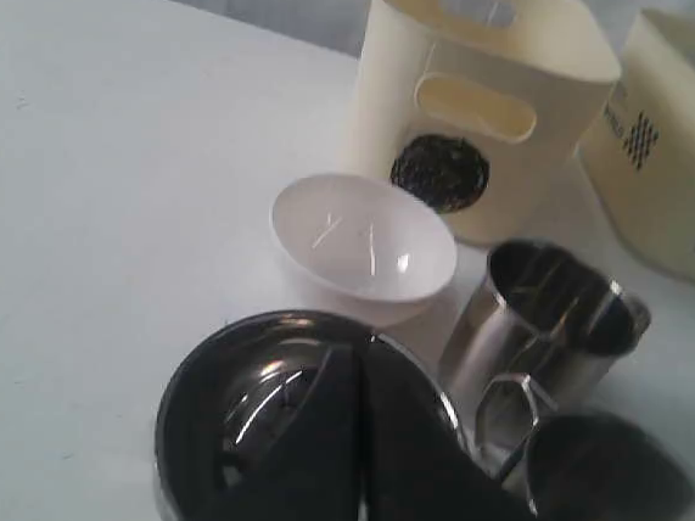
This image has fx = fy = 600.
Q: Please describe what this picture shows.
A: The picture shows a white surface holding a white bowl, a shiny metal bowl, metal cups and cream-coloured containers, with a dark gripper at the bottom edge.
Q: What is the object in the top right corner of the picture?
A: It is a cream-coloured container with dark markings on its side.
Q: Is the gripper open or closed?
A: The gripper appears to be closed, as its dark fingers are almost together.
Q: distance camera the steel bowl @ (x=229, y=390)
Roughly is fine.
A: The depth at the steel bowl @ (x=229, y=390) is 25 cm.
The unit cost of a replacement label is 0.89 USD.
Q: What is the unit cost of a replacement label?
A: The unit cost of a replacement label is 0.89 USD.
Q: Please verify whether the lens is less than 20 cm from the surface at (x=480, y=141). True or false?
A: false
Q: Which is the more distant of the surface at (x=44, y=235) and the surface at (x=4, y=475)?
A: From the camera's viewpoint, the farther of the surface at (x=44, y=235) and the surface at (x=4, y=475) is the surface at (x=44, y=235).
